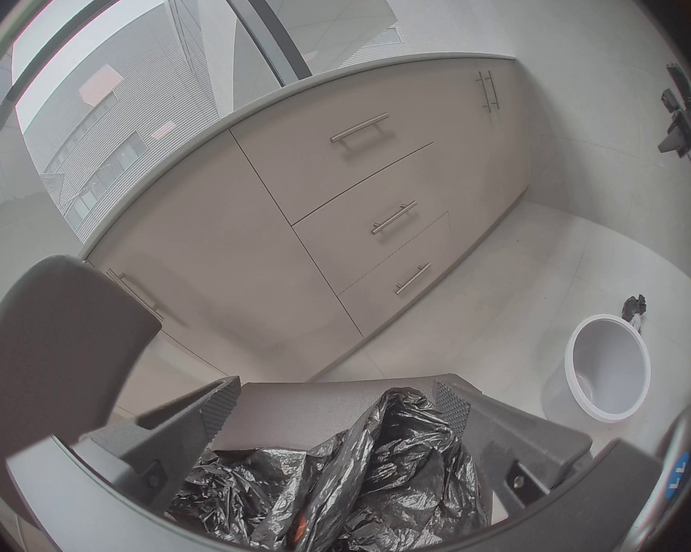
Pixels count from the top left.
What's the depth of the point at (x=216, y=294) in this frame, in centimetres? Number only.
38.3
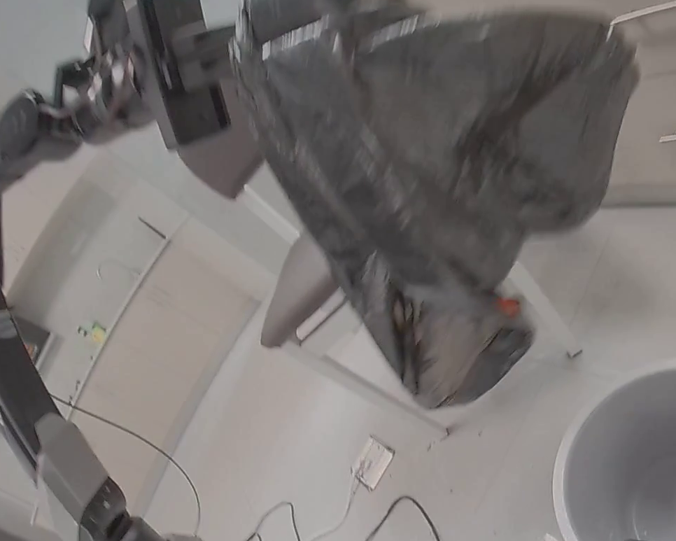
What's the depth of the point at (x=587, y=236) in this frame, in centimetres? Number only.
74.3
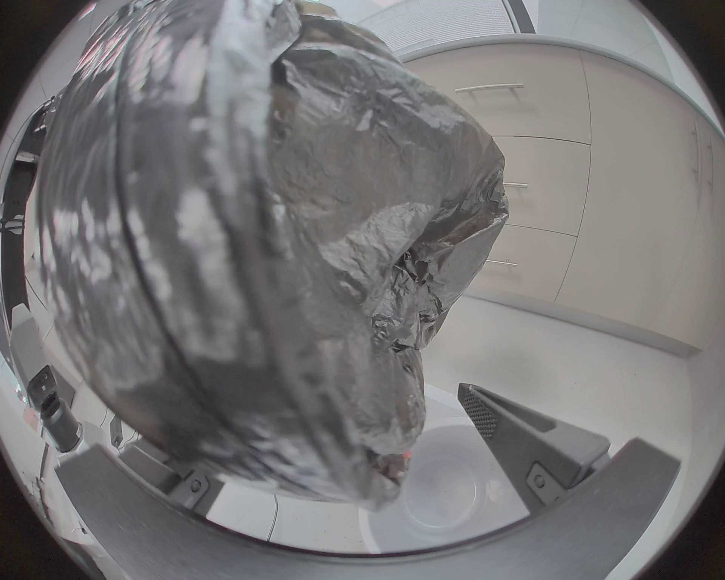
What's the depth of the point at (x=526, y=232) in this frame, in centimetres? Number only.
41.7
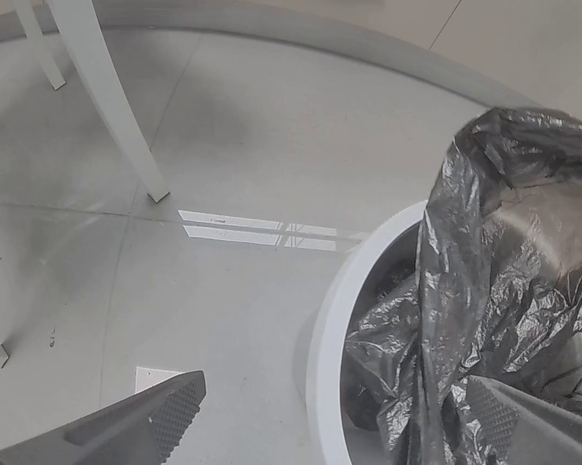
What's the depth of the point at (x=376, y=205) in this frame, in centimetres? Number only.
45.0
